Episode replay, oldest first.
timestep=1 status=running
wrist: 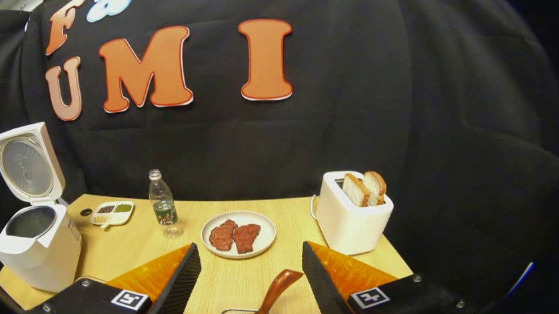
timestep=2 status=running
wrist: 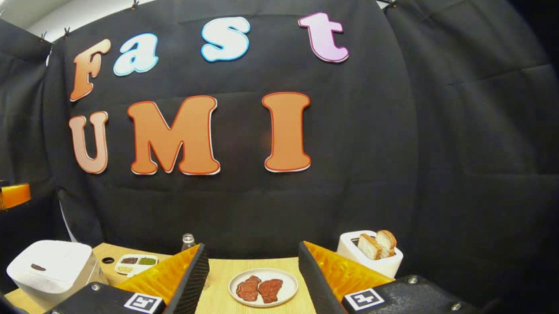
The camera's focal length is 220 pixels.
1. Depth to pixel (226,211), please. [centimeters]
About 72.7 centimeters
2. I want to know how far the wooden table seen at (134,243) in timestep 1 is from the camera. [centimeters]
About 46.0 centimeters
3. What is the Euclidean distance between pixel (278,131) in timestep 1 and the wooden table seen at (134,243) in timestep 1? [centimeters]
About 60.1 centimeters
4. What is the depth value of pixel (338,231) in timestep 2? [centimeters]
About 76.5 centimeters
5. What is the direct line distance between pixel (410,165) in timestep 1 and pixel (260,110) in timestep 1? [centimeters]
About 60.0 centimeters
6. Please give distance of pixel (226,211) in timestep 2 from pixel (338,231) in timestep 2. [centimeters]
About 43.4 centimeters
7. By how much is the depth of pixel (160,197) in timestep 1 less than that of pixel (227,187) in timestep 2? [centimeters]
24.8 centimeters
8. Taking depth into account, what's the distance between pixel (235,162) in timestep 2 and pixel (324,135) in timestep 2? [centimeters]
About 33.0 centimeters
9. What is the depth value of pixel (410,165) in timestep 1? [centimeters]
About 70.6 centimeters
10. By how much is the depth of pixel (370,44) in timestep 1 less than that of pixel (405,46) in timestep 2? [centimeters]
12.1 centimeters
